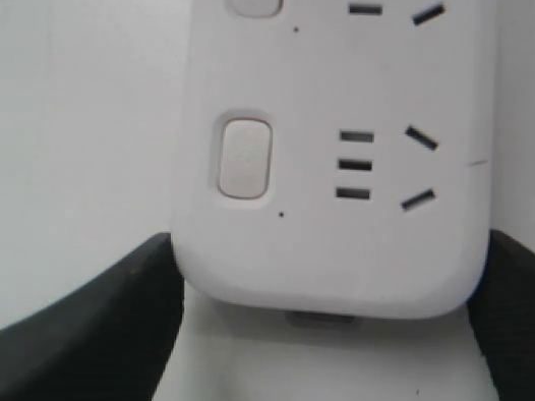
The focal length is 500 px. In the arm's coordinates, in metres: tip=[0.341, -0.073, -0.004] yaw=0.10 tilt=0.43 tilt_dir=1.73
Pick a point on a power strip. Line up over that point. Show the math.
Power strip: pixel (325, 239)
Spot straight below the gripper: (330, 287)
Offset right in the image ≈ -0.001 m
Offset up in the image ≈ 0.012 m
Image right, in the arm's axes = (cos(yaw), sin(yaw)) = (cos(0.10), sin(0.10)) = (0.995, 0.100)
Image up, in the arm's axes = (-sin(yaw), cos(yaw)) = (-0.100, 0.995)
Move = offset right · image right + offset up · image up = -0.001 · (0.995, 0.100) + 0.012 · (-0.100, 0.995) = (-0.002, 0.012) m
Target = tip + move = (0.341, -0.073) + (-0.002, 0.012) = (0.339, -0.061) m
Length of the move = √((-0.002)² + 0.012²) = 0.012 m
Lined up before the move (within 0.02 m)? 0.012 < 0.02, so yes
